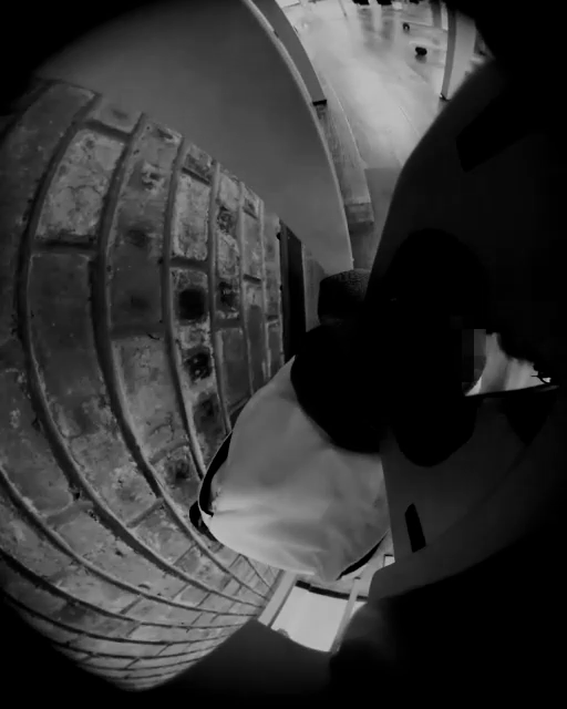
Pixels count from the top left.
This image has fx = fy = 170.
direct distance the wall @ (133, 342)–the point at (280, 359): 11 inches
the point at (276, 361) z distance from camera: 14 inches
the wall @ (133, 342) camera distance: 4 inches
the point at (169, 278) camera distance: 5 inches
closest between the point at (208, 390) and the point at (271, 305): the point at (208, 390)
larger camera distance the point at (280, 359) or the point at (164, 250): the point at (280, 359)
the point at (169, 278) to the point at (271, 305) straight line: 8 inches
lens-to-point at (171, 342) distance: 6 inches
